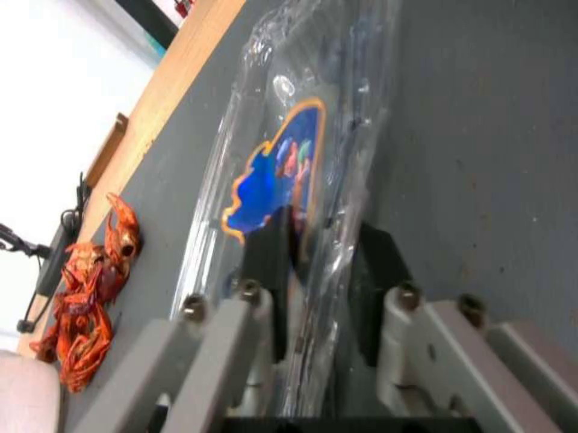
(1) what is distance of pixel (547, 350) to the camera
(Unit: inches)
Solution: 2.4 in
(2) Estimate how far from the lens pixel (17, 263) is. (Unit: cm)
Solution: 84.3 cm
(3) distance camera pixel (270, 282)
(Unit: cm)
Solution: 8.9 cm
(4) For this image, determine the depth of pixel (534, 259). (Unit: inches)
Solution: 3.3 in
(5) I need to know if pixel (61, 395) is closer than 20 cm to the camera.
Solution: nope
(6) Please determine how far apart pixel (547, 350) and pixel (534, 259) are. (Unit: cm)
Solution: 3.1 cm
